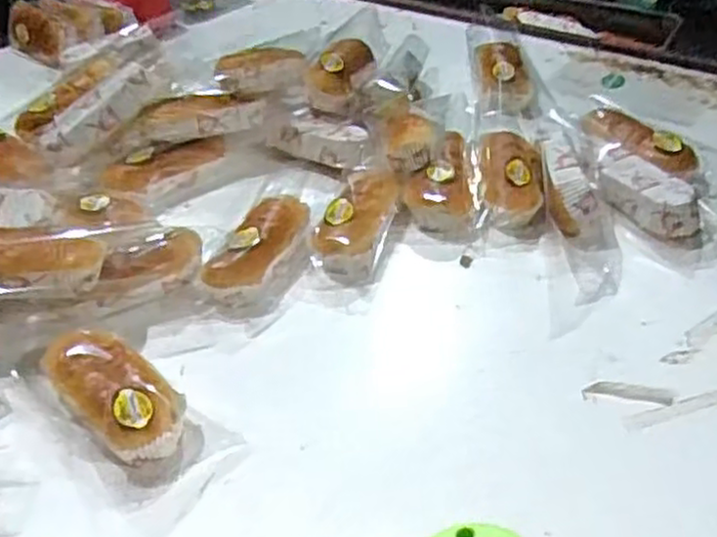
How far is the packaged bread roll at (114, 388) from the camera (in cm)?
58.9
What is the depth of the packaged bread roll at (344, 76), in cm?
91.7
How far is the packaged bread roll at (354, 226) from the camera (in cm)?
74.6
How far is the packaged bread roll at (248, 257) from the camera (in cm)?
72.4
